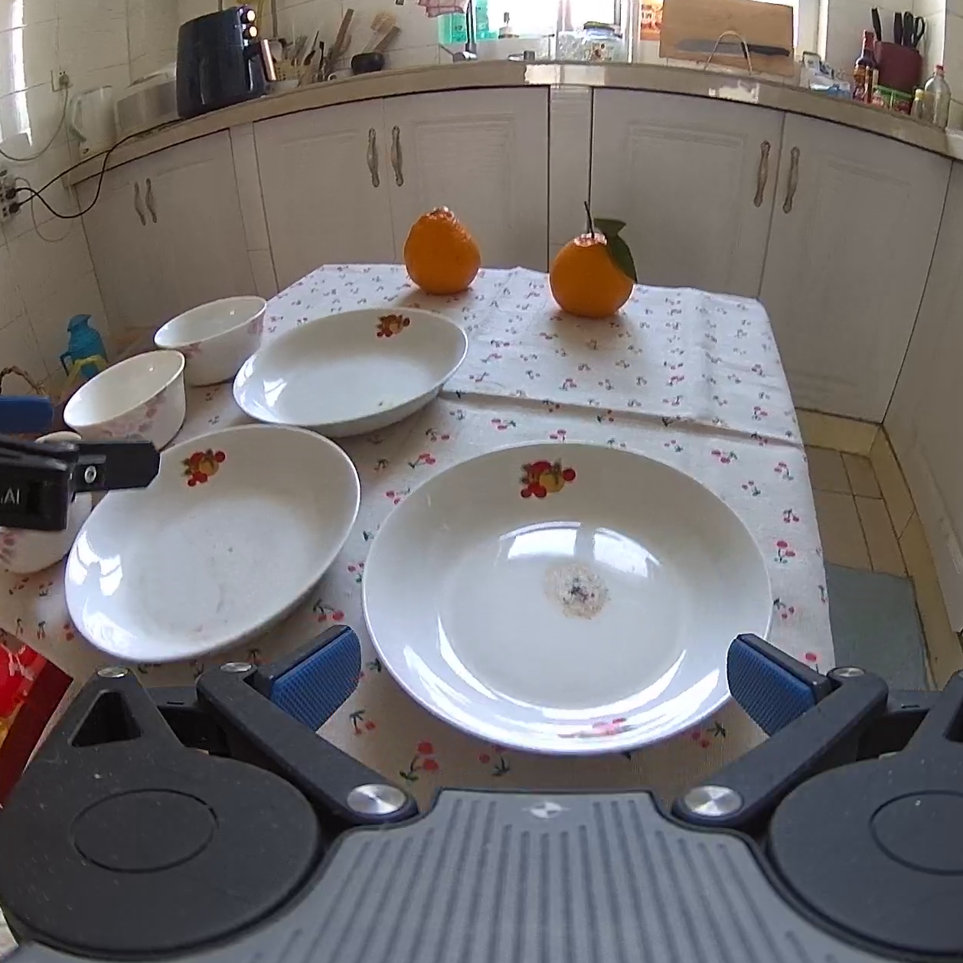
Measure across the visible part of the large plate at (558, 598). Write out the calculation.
Actual size ≈ 17.7 cm
Opposite edges: (363, 598), (771, 598)
Apparent size = 771 - 363 = 408 px
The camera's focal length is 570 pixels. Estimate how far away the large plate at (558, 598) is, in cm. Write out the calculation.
Distance = focal length · actual size / apparent size = 570 · 17.7 / 408 = 24.7 cm
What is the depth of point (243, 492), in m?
0.321
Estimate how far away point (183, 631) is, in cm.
24.1
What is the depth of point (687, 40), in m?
1.076
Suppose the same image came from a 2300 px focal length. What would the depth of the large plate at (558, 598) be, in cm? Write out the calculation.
Distance = focal length · actual size / apparent size = 2300 · 17.7 / 408 = 99.8 cm
